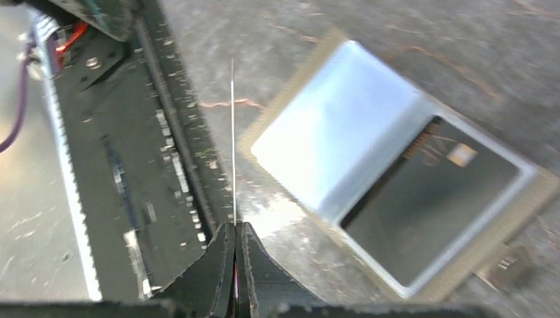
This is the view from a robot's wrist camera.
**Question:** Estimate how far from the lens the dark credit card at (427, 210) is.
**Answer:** 23.0 cm.

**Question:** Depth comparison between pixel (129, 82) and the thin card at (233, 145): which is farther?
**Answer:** Pixel (129, 82).

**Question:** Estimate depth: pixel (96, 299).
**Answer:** 32.0 cm.

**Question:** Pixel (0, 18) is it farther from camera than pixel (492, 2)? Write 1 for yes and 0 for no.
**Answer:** 1

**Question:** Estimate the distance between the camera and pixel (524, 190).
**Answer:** 22.1 cm.

